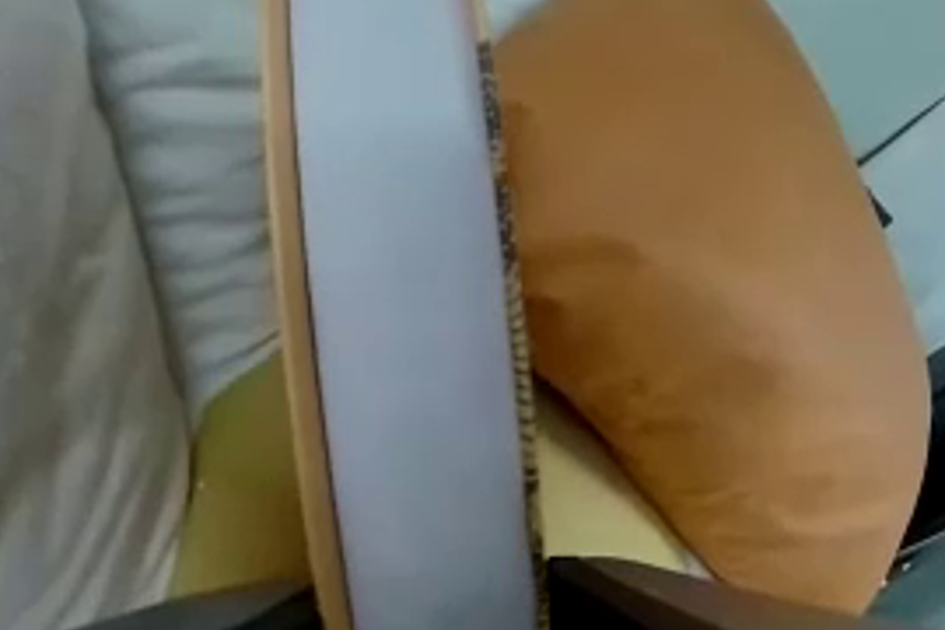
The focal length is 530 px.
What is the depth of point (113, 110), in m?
0.140
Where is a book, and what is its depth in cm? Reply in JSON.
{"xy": [411, 446], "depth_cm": 7.7}
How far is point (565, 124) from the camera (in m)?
0.223
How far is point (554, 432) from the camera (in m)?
0.292
